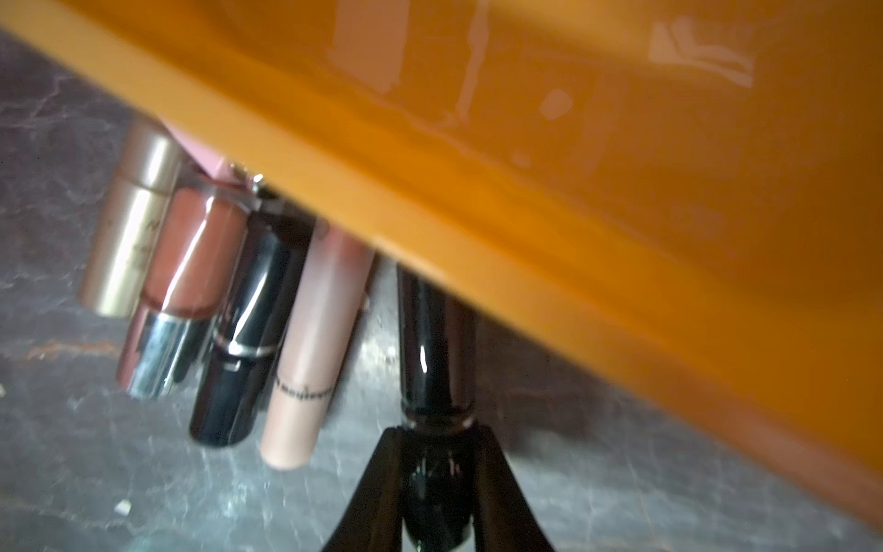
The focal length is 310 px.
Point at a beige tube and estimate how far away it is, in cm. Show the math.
Location: (338, 257)
Endpoints: (284, 340), (343, 356)
Size in pixels = sqrt((343 - 284)**2 + (356 - 340)**2) = 61 px
Actual size ~ 1.9 cm
Depth = focal length * actual size / size in pixels = 310 * 1.9 / 61 = 9.7 cm
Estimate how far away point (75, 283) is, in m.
0.13
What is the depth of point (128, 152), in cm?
9.2
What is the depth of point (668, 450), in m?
0.10
